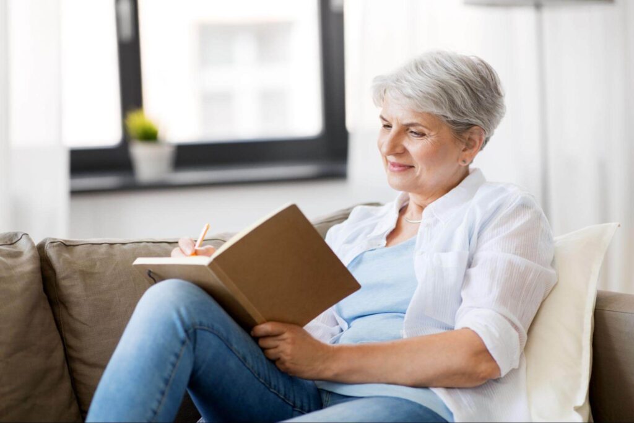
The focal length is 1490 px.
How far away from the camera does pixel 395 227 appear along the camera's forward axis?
3332mm

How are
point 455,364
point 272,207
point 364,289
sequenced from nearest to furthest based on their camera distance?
point 455,364 < point 364,289 < point 272,207

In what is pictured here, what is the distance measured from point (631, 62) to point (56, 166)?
1897mm

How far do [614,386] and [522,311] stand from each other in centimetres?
31

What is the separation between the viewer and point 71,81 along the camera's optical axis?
529 cm

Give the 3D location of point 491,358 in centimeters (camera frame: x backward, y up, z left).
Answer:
(-260, -26, -30)

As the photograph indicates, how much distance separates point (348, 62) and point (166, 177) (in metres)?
0.76

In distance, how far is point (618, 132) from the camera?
16.4 ft

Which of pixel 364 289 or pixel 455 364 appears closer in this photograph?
pixel 455 364

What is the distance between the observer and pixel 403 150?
312 cm

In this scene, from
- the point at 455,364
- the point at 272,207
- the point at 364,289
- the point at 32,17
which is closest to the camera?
the point at 455,364

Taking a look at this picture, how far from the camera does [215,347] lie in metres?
2.46

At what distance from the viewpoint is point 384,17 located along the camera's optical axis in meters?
4.91

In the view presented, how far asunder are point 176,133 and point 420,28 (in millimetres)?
1118

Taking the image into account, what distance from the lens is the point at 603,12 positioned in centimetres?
494

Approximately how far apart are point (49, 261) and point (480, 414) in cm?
112

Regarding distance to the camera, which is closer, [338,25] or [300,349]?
[300,349]

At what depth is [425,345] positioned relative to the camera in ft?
8.64

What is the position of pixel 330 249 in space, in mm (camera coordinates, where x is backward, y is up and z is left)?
(-2627, -67, -23)

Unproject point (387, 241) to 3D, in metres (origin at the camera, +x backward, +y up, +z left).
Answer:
(-3.28, -0.07, -0.15)

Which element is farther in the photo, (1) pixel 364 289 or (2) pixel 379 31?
(2) pixel 379 31

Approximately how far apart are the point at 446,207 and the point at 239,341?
0.70m

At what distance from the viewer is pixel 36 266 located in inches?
126
